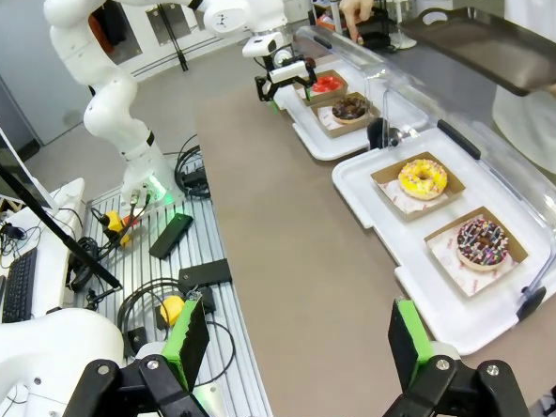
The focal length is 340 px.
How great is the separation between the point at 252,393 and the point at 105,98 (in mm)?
793

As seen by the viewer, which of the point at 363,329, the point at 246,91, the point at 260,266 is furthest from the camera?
the point at 246,91

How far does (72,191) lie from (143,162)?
1.375 ft

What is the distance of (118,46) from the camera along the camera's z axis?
3.567 m

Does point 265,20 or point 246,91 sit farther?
point 246,91

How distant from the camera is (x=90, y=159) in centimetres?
302.9

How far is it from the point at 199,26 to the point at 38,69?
2088 millimetres

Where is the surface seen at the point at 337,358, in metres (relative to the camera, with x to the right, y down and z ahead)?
(0.089, 0.224, 0.470)

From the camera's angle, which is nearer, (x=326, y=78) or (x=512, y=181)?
(x=512, y=181)

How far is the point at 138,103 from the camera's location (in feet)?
11.518

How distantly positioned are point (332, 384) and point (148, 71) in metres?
4.385

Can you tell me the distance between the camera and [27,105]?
335.0 centimetres

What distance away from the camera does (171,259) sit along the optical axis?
0.879 metres

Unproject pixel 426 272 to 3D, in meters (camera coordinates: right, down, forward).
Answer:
(0.244, 0.105, 0.514)

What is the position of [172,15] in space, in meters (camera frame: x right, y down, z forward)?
(-1.285, -2.346, 3.543)

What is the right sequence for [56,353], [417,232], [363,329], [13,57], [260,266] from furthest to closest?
1. [13,57]
2. [260,266]
3. [417,232]
4. [363,329]
5. [56,353]

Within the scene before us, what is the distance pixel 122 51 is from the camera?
11.878ft

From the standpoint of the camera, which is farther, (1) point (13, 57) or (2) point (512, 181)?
(1) point (13, 57)

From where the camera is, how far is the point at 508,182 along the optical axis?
1.189 ft

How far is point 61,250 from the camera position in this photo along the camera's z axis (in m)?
0.930

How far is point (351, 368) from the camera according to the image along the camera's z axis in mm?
453

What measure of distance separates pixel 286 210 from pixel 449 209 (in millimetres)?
322

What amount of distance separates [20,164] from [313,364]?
899 millimetres
